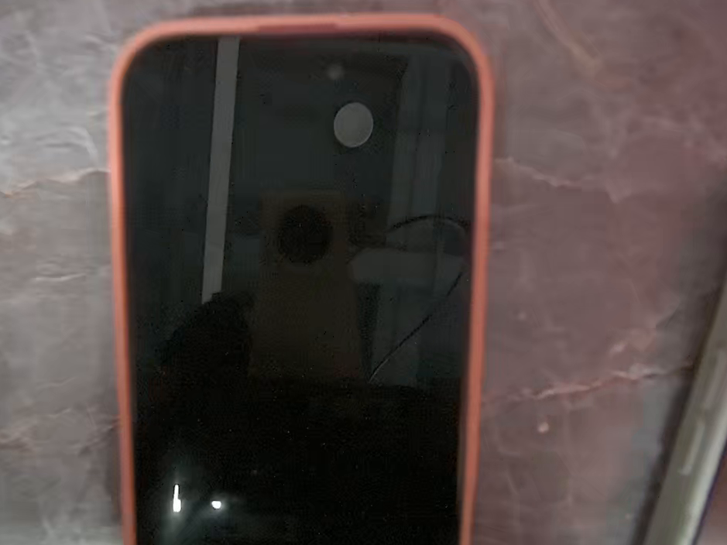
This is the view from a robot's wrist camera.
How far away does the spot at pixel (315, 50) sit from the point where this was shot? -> 10.7 centimetres
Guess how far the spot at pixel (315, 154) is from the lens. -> 10.8 centimetres
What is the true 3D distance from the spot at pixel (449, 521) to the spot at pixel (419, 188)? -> 6.7 centimetres
